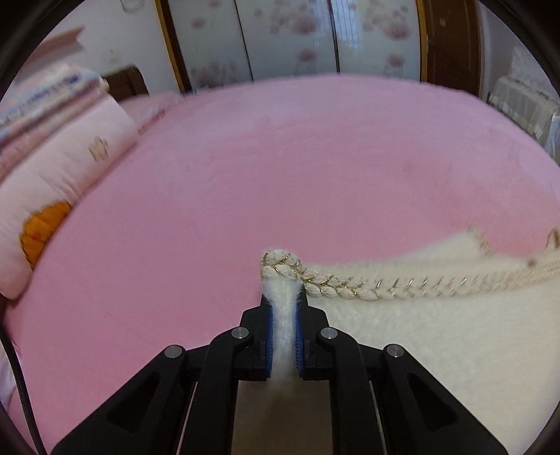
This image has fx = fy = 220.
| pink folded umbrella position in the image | No pink folded umbrella visible. |
